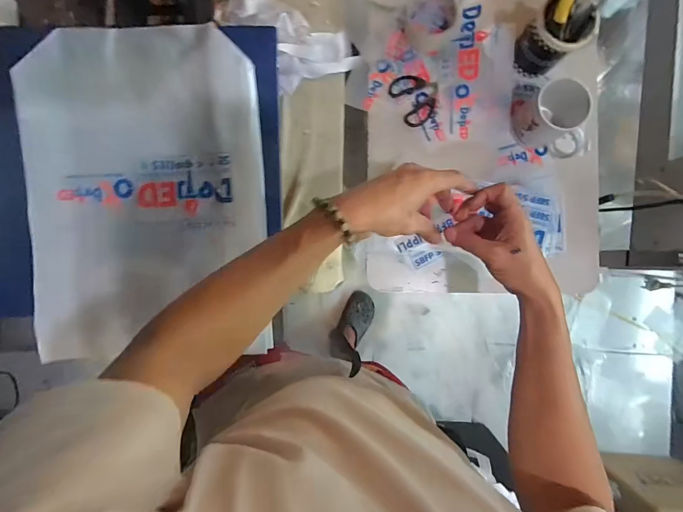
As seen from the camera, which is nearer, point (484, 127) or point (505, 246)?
point (505, 246)

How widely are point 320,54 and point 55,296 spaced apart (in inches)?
20.22

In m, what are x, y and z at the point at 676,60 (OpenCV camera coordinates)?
(0.628, -0.365, 0.612)

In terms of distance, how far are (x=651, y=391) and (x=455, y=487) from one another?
163.6 cm

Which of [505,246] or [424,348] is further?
[424,348]

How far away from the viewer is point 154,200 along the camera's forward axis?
468 millimetres

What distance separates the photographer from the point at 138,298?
463 millimetres

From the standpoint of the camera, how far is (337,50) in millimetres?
587

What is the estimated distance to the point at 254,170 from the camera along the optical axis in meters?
0.457

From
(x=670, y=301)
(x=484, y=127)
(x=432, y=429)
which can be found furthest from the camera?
(x=670, y=301)

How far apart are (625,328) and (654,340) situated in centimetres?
9.7

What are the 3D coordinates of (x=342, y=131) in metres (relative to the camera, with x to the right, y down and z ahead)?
(0.003, -0.209, 0.587)

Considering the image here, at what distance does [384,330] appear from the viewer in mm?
1311

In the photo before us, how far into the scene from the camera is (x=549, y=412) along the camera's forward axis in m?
0.369

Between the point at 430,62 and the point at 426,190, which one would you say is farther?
the point at 430,62

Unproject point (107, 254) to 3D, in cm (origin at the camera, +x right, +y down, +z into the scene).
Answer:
(-29.5, -0.3, 47.1)

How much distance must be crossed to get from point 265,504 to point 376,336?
3.658ft

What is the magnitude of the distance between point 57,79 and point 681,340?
1909 millimetres

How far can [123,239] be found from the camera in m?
0.470

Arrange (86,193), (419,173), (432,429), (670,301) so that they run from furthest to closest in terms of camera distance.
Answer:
(670,301), (86,193), (432,429), (419,173)

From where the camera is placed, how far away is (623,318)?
1297 mm

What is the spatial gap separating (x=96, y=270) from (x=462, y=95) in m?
0.598

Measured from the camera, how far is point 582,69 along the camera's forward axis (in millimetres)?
581
